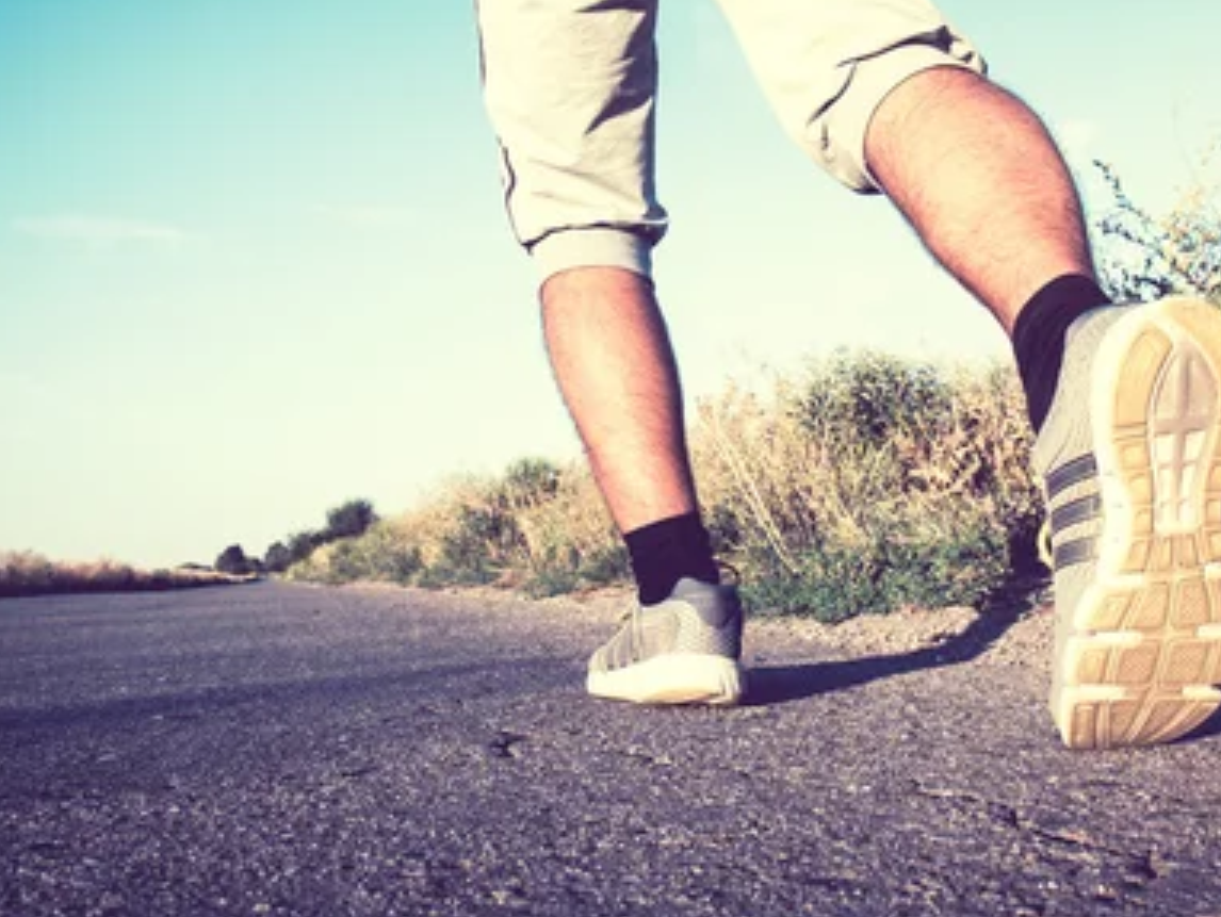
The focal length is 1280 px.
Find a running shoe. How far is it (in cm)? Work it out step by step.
Position in the image: (1142, 522)
Edge pixels: (1133, 742), (1158, 301)
Size in the image = sqrt((1158 - 1133)^2 + (742 - 301)^2) = 442 px
Real size: about 27.6 cm
Depth = focal length * real size / size in the image = 1280 * 27.6 / 442 = 79.9 cm
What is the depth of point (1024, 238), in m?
0.868
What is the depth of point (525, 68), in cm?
120.8
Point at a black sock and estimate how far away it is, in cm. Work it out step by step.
Position in the image: (1049, 337)
Edge pixels: (1030, 426), (1072, 276)
Size in the image = sqrt((1072 - 1030)^2 + (426 - 276)^2) = 156 px
Real size: about 10.3 cm
Depth = focal length * real size / size in the image = 1280 * 10.3 / 156 = 84.5 cm
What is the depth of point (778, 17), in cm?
101.8
